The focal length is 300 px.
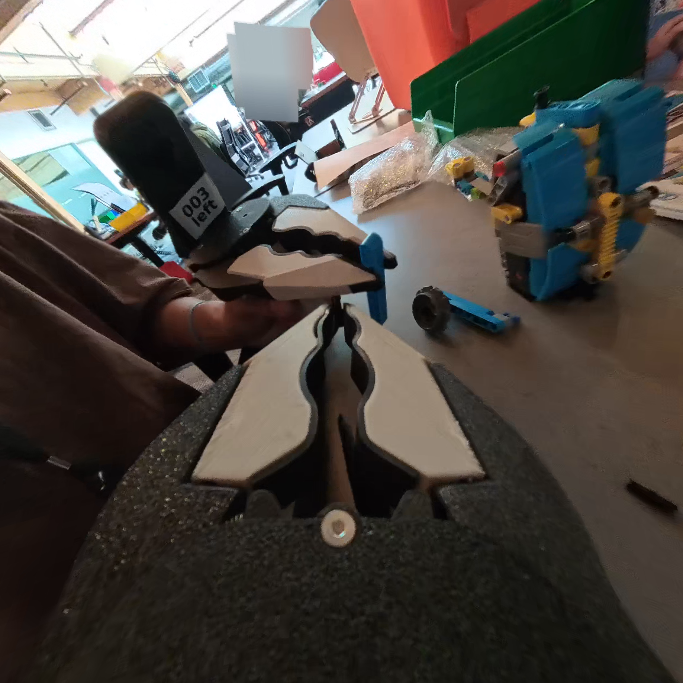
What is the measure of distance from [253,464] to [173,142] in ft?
0.676

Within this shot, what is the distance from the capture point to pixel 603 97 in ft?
0.496

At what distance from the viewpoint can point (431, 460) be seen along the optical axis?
67 millimetres

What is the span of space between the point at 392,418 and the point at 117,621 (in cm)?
6.0

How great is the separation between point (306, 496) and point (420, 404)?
146 mm

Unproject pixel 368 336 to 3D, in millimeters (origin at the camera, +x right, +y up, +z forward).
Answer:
(9, 2, 108)

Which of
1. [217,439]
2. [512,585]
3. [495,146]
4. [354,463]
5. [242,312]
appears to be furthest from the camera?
[495,146]

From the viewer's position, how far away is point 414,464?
6.6 cm

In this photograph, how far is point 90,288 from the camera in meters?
0.336

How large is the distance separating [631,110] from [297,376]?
0.664 feet

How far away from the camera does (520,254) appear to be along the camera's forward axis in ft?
0.661

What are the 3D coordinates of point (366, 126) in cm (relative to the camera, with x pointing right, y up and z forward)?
(7.8, 68.5, 94.5)

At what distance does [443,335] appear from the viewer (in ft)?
0.819

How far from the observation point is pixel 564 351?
19.5 cm

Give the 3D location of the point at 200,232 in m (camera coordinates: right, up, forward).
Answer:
(-0.108, 0.083, 0.227)

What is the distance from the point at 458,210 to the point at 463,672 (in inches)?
16.11

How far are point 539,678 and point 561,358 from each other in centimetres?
19.6

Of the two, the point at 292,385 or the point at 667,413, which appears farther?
the point at 667,413

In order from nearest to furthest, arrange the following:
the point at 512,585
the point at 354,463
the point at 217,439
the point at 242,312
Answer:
the point at 512,585 < the point at 217,439 < the point at 354,463 < the point at 242,312

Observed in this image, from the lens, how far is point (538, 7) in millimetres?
481

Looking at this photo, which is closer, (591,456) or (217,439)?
(217,439)

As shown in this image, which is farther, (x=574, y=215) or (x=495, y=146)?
(x=495, y=146)

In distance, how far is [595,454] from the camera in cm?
15.3
